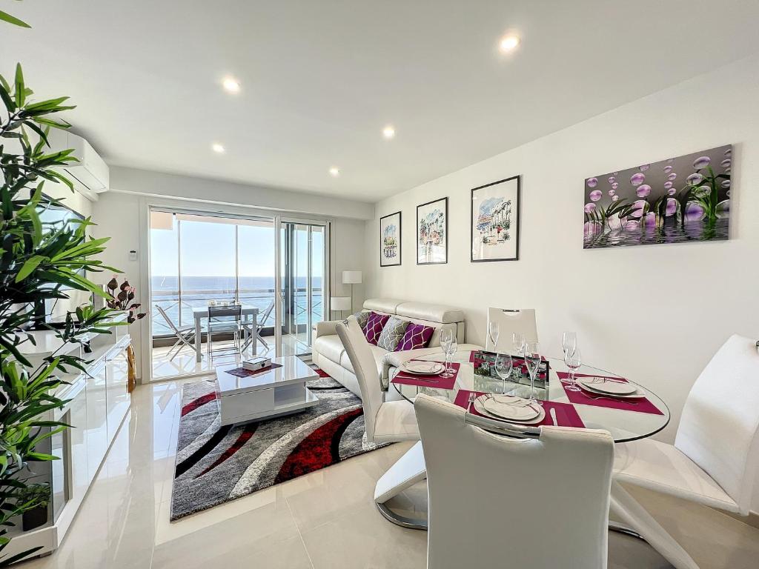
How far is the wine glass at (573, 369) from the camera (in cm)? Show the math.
Edge pixels: (567, 349), (574, 390)
Physical size: about 22.3 cm
Size in pixels = sqrt((574 - 567)^2 + (390 - 349)^2) = 42 px
Focal length: about 320 px
Distance = focal length * physical size / size in pixels = 320 * 22.3 / 42 = 169.9 cm
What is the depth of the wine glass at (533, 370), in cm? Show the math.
Edge pixels: (532, 342), (532, 399)
Physical size: about 28.8 cm
Size in pixels = 399 - 342 = 57 px
Distance = focal length * physical size / size in pixels = 320 * 28.8 / 57 = 161.7 cm
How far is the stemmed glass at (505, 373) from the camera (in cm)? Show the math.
Edge pixels: (503, 354), (503, 394)
Physical size: about 20.1 cm
Size in pixels = 394 - 354 = 40 px
Distance = focal length * physical size / size in pixels = 320 * 20.1 / 40 = 160.8 cm
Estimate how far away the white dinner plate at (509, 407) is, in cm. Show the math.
Edge pixels: (472, 402), (545, 414)
Physical size: about 31.1 cm
Size in pixels = sqrt((545 - 472)^2 + (414 - 402)^2) = 74 px
Distance = focal length * physical size / size in pixels = 320 * 31.1 / 74 = 134.5 cm
